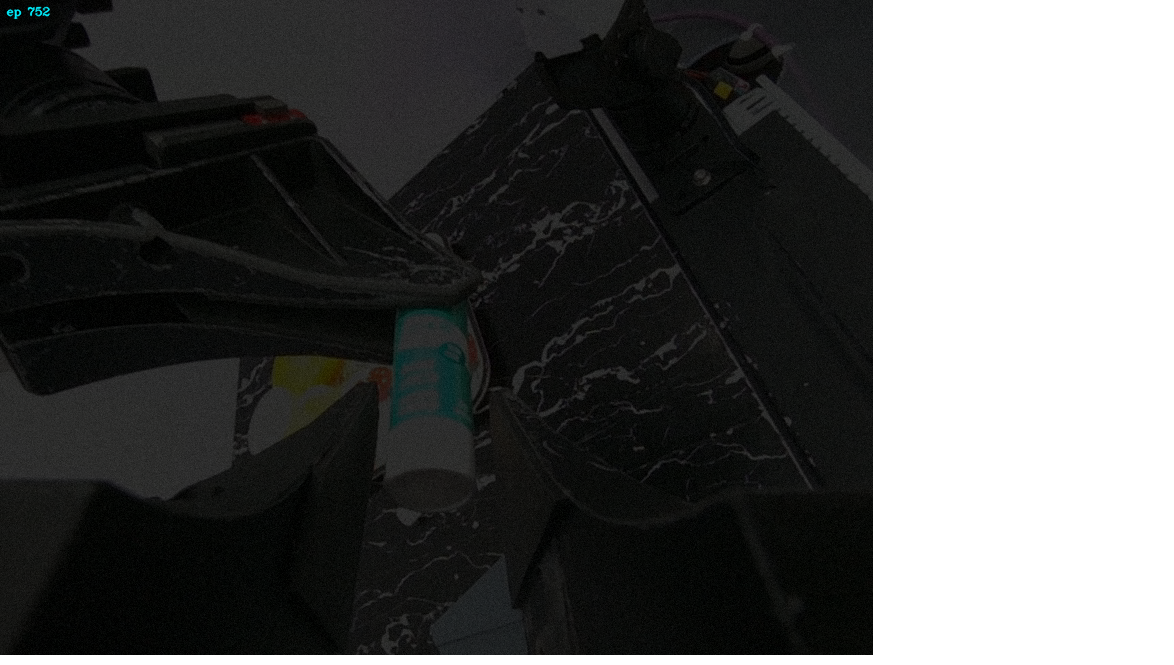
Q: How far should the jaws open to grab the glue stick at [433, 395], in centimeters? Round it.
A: 2 centimetres.
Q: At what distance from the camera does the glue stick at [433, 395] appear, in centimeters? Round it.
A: 12 centimetres.
